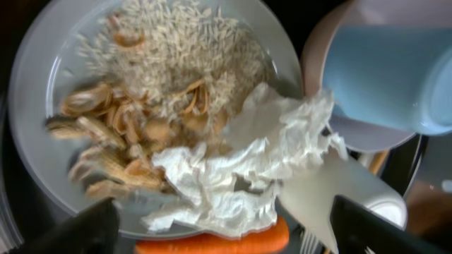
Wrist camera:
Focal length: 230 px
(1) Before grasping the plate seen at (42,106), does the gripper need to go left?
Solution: Yes
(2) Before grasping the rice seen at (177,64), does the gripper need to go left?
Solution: Yes
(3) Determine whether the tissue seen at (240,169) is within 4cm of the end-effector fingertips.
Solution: No
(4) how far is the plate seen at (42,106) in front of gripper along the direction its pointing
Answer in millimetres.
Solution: 61mm more.
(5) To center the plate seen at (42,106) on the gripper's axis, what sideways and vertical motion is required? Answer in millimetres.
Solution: Move the gripper 113mm left and 22mm up.
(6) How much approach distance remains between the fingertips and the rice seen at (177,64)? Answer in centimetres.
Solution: Estimated 8.2cm.
